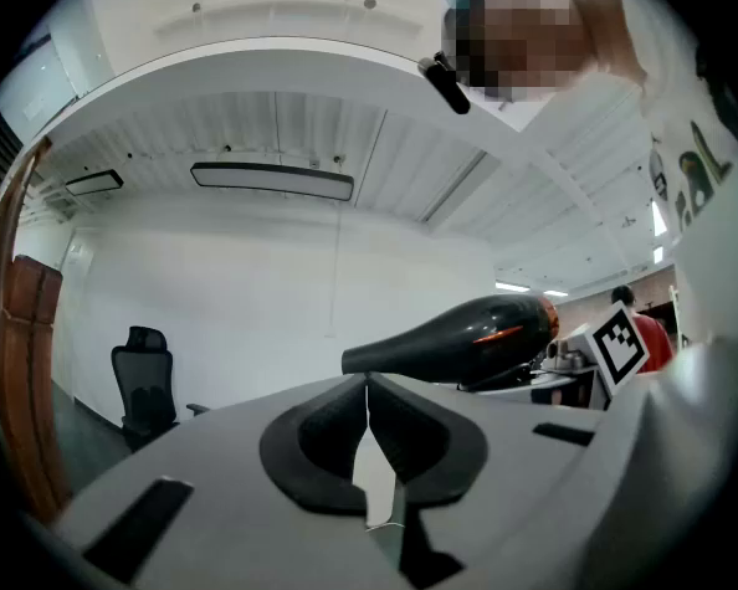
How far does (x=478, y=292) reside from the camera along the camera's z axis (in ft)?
6.649

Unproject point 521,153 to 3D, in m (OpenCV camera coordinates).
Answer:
(1.010, -0.924, 0.841)

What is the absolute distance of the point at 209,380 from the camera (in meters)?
1.137

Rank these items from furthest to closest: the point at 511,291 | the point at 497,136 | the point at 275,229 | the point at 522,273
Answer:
the point at 522,273, the point at 511,291, the point at 275,229, the point at 497,136

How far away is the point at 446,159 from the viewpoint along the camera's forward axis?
125.6 centimetres

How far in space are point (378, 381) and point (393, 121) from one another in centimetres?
152.2

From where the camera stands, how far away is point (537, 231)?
6.389 feet

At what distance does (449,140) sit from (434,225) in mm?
953

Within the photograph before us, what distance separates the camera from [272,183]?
3.540 ft

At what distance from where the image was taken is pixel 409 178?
1.480 metres

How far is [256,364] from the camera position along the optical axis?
1.278 metres

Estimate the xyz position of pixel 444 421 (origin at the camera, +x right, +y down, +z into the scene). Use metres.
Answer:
(0.028, 0.048, 0.061)

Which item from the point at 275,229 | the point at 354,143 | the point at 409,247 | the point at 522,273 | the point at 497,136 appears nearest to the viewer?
the point at 497,136

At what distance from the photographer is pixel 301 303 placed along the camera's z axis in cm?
149.1

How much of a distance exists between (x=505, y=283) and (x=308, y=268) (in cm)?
300.4

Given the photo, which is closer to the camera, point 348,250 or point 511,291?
point 348,250

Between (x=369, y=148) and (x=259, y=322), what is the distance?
5.300 feet

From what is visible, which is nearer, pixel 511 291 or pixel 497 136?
pixel 497 136

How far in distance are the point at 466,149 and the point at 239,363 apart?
244.5 centimetres

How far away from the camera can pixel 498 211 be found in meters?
1.759

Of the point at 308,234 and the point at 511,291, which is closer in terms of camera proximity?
the point at 308,234

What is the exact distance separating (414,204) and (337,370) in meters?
1.753

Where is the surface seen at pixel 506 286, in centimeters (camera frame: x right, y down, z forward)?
(228.2, -12.8, 271.4)
